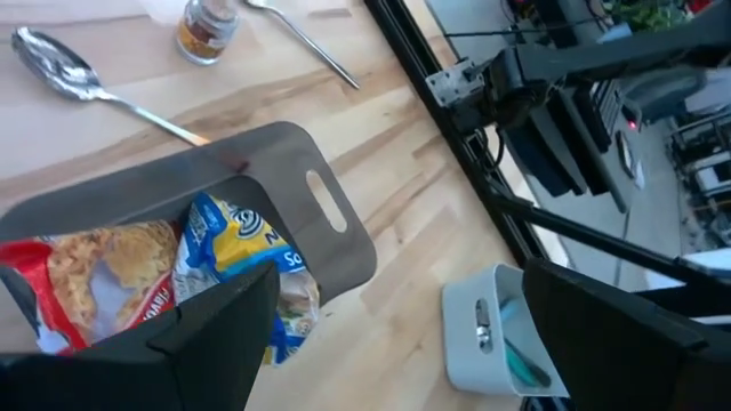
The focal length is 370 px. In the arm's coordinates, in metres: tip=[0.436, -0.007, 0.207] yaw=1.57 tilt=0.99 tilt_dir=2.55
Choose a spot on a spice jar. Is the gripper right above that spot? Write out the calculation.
Spice jar: at (209, 22)
Where the gripper would land: (184, 332)
Offset right in the image: about -0.042 m, after correcting for the viewing angle (in raw pixels, the point is right of the landing spot)
Offset up in the image: about 0.236 m
Image right, in the arm's axes = (cos(yaw), sin(yaw)) = (cos(1.57), sin(1.57)) = (0.001, 1.000)
Image up, in the arm's axes = (-sin(yaw), cos(yaw)) = (-1.000, 0.001)
Move = offset right * image right + offset up * image up = -0.042 * (0.001, 1.000) + 0.236 * (-1.000, 0.001) = (-0.236, -0.042) m
Goal = tip + move = (0.436, -0.007) + (-0.236, -0.042) = (0.200, -0.049) m
Distance to move = sqrt((-0.236)^2 + (-0.042)^2) = 0.240 m
Lined up (within 0.02 m)? 0.240 >= 0.02, so no
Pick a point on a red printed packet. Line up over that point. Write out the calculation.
Red printed packet: at (95, 273)
Where the gripper would land: (184, 332)
Offset right in the image: about -0.068 m
Offset up in the image: about 0.011 m
Image right, in the arm's axes = (cos(yaw), sin(yaw)) = (cos(1.57), sin(1.57)) = (0.001, 1.000)
Image up, in the arm's axes = (-sin(yaw), cos(yaw)) = (-1.000, 0.001)
Move = offset right * image right + offset up * image up = -0.068 * (0.001, 1.000) + 0.011 * (-1.000, 0.001) = (-0.011, -0.068) m
Goal = tip + move = (0.436, -0.007) + (-0.011, -0.068) = (0.425, -0.075) m
Distance to move = sqrt((-0.011)^2 + (-0.068)^2) = 0.069 m
Already lined up (within 0.02 m)? 0.069 >= 0.02, so no
